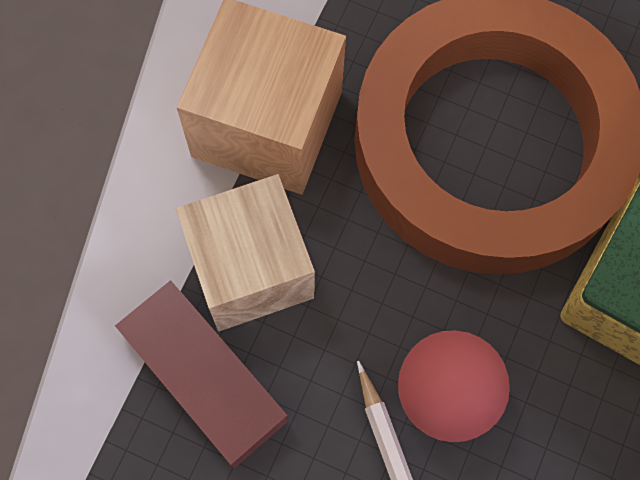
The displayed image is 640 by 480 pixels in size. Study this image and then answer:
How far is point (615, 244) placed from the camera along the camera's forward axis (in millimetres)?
359

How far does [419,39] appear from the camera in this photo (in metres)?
0.398

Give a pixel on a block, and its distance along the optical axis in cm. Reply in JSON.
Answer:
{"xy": [202, 373], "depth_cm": 36.5}

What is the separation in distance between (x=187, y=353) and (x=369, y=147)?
0.341 feet

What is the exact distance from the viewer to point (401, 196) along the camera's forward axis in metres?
0.379

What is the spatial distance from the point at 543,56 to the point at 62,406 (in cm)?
23.5

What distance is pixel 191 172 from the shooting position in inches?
16.02

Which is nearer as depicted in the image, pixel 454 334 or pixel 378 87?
pixel 454 334

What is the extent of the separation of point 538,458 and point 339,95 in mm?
164

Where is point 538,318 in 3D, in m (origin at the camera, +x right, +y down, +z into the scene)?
(0.085, 0.031, 0.390)

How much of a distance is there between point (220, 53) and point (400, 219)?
9.2 centimetres

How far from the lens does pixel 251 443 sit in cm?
35.8

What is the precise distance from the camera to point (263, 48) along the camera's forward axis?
1.213 ft

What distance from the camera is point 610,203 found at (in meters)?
0.379

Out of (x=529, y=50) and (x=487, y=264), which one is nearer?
(x=487, y=264)

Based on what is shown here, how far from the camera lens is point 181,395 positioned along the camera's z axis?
0.362 meters

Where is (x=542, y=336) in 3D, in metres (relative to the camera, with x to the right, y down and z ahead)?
(0.086, 0.037, 0.388)

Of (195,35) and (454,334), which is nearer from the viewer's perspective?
(454,334)
